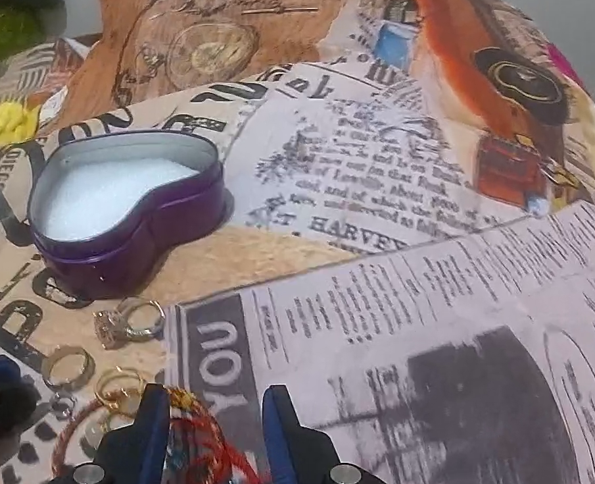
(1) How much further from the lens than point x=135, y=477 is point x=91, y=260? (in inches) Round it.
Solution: around 3 in
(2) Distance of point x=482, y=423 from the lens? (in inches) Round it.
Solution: around 5 in
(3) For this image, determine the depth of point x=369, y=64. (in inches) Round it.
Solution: around 14 in
